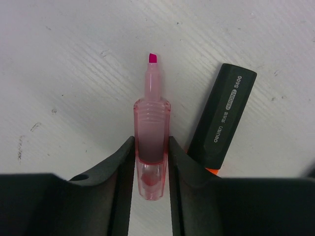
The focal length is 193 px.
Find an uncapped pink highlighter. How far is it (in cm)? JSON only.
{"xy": [151, 118], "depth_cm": 13.4}
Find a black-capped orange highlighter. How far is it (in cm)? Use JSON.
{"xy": [224, 115], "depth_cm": 12.9}
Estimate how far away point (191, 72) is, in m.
0.135
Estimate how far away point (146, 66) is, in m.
0.135
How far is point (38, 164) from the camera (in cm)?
16.4
